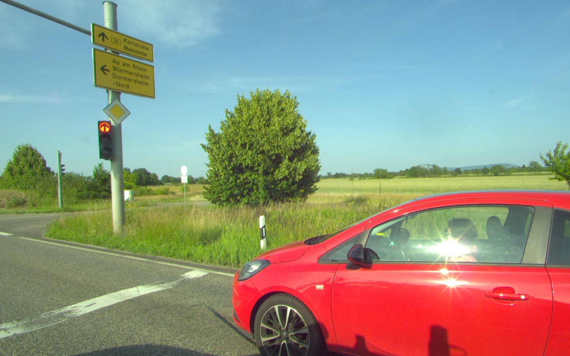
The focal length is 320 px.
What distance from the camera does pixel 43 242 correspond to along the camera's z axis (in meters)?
9.35

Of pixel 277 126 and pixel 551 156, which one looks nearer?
pixel 277 126

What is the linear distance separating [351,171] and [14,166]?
38.5m

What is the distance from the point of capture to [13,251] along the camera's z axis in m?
7.93

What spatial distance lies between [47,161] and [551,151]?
50068 millimetres

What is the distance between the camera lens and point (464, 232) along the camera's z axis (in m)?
2.40

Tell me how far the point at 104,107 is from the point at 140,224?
3.65 metres

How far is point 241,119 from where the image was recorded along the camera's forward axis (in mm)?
18043

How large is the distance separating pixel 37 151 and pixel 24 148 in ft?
4.11

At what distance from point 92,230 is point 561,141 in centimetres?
2728

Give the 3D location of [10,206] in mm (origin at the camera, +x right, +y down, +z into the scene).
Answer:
(-20985, 2096, 24695)

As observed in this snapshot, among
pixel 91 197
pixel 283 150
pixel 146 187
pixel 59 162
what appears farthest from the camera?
pixel 146 187

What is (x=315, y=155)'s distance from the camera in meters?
18.2

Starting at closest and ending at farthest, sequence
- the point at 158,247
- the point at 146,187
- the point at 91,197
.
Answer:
the point at 158,247 → the point at 91,197 → the point at 146,187

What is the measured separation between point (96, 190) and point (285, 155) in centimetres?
2148

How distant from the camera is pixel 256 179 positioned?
17.7 m

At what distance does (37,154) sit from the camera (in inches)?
1536

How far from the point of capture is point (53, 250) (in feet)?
26.9

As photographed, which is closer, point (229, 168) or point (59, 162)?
point (229, 168)

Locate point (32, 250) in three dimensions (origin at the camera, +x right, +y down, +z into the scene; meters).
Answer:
(-6.33, 1.75, 8.08)

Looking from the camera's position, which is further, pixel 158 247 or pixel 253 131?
pixel 253 131

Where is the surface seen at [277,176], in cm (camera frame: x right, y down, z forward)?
(-39, -10, 1718)

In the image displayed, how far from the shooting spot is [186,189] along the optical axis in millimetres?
68341
